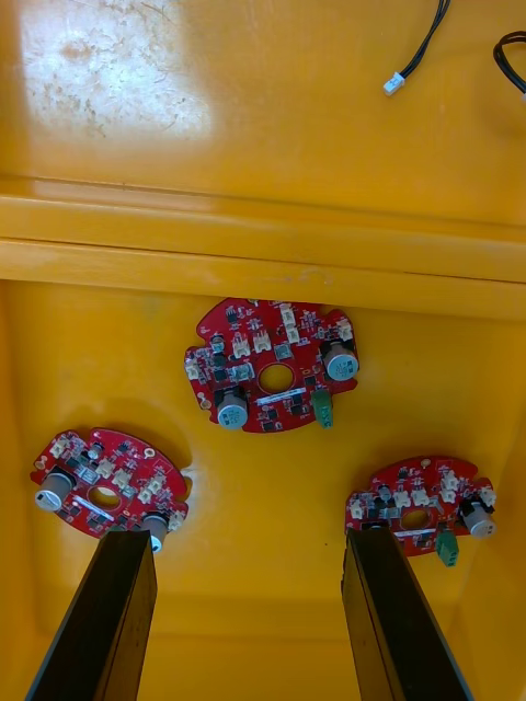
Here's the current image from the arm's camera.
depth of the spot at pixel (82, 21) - 7.4 inches
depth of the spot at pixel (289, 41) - 7.5 inches
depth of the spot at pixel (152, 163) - 8.1 inches
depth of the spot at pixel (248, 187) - 8.3 inches
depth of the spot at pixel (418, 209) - 8.6 inches
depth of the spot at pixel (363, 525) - 10.6 inches
